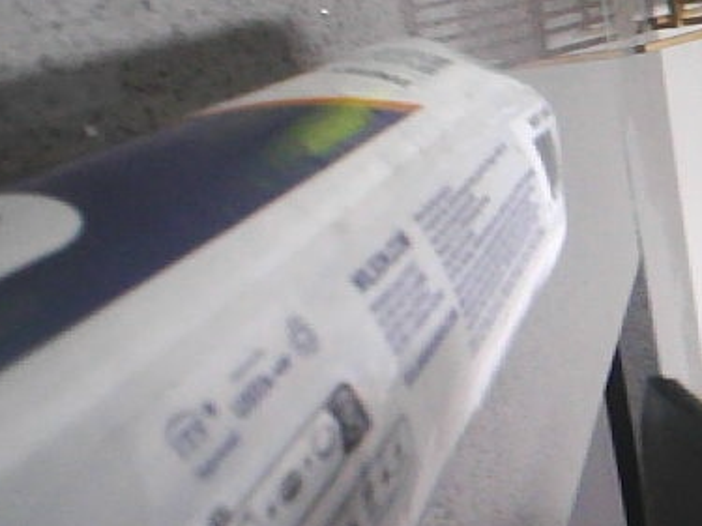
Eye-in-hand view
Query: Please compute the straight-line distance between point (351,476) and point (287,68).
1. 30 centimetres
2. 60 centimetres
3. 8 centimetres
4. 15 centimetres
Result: 4
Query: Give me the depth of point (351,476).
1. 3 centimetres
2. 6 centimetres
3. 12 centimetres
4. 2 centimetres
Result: 3
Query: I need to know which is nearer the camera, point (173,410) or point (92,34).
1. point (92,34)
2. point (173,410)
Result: 2
